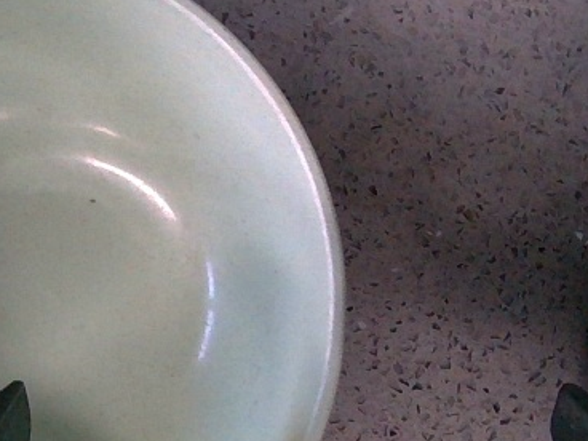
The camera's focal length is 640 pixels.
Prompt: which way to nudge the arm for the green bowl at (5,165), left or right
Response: left

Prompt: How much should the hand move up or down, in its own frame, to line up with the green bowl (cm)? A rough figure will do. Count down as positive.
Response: -1

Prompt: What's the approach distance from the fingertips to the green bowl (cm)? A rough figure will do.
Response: 8

